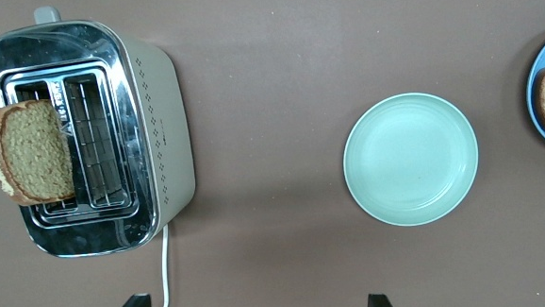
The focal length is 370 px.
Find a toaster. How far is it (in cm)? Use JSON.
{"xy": [158, 146], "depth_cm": 41.7}
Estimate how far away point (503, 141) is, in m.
0.55
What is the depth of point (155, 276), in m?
0.59
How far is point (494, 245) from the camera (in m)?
0.58
